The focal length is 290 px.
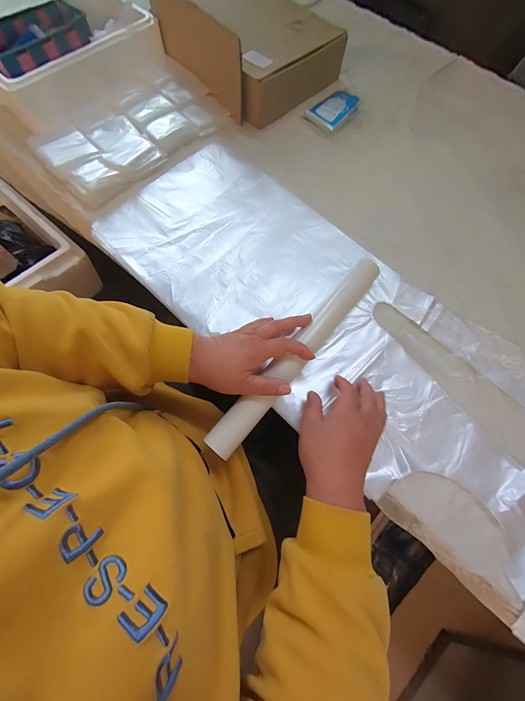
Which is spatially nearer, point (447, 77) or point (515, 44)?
point (447, 77)

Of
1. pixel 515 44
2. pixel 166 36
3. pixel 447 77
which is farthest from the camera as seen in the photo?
pixel 515 44

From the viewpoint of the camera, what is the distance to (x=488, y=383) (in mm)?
409

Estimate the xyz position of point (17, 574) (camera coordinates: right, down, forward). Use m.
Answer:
(-0.122, 0.111, 0.142)

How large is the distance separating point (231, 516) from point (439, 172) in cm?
69.1

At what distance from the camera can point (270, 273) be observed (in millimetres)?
466

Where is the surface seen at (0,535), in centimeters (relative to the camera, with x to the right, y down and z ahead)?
(-13.7, 9.6, 14.9)

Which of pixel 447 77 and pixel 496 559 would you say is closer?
pixel 496 559

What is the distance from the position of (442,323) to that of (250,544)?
410mm

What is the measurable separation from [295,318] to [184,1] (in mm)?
593

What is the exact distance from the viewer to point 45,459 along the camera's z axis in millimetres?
193

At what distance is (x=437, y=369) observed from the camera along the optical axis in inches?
16.57

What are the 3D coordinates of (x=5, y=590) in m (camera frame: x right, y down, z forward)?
(-0.122, 0.114, 0.136)

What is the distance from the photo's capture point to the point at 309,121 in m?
0.567

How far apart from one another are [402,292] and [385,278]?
1.39 inches

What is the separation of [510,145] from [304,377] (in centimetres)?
65.8

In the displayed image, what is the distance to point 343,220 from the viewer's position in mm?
511

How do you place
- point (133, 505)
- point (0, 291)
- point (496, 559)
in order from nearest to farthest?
point (133, 505)
point (0, 291)
point (496, 559)

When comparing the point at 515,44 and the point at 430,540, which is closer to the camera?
the point at 430,540

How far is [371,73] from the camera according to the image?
64.6 centimetres

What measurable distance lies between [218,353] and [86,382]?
14.5 centimetres

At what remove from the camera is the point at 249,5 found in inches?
23.56

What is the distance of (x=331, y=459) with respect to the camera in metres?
0.305
